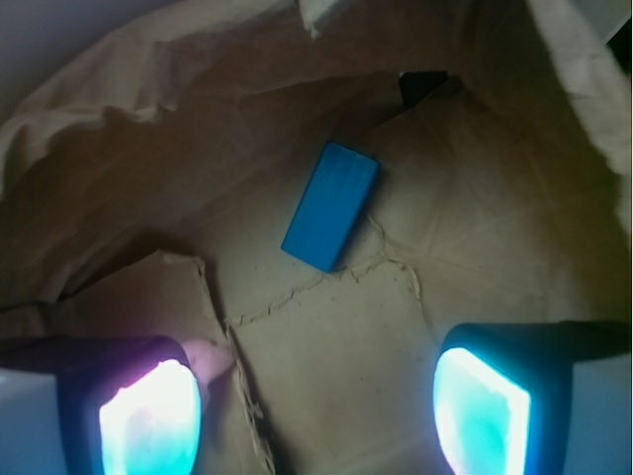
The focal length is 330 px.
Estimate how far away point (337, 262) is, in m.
0.186
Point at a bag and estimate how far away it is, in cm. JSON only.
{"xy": [475, 198], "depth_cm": 18.1}
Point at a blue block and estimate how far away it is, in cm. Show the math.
Location: (331, 207)
Opposite edges: (302, 194), (357, 219)
Size in pixels = sqrt((357 - 302)^2 + (219 - 194)^2) = 60 px
True size: about 3.3 cm
Distance = focal length * true size / size in pixels = 330 * 3.3 / 60 = 18.1 cm
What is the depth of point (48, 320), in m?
0.185
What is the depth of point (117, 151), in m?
0.135
